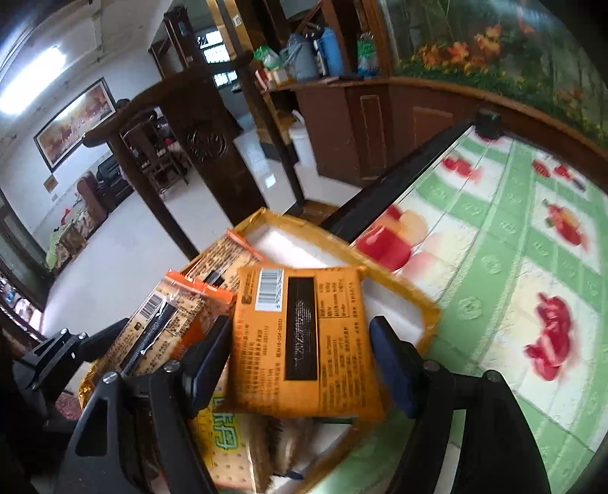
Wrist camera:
What depth would a depth sensor at the camera report for point column 163, row 179? (Unit: cm)

The depth is 235.6 centimetres.

What depth would a depth sensor at the camera report for point column 109, row 302? (Unit: cm)

The depth is 146.9 centimetres.

What depth would a depth sensor at the camera report for point column 218, row 429? (Unit: cm)

The depth is 9.1 centimetres.

